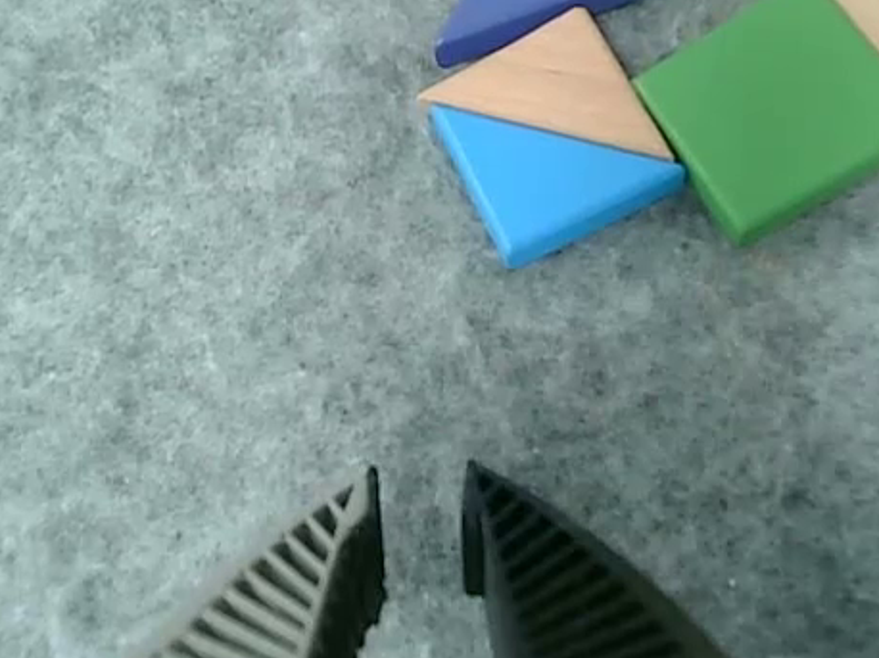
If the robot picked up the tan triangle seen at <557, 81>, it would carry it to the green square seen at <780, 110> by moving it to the right in the frame.
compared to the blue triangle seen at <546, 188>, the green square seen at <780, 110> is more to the right in this shot.
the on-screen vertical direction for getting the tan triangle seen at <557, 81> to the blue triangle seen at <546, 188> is down
